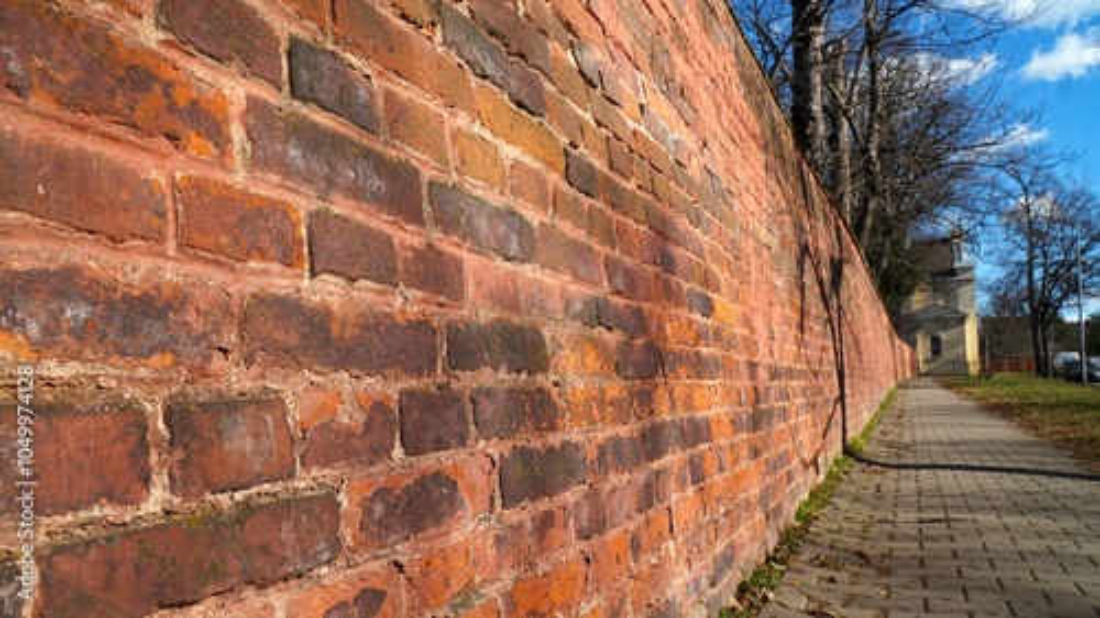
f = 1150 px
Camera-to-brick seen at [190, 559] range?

Around 95 centimetres.

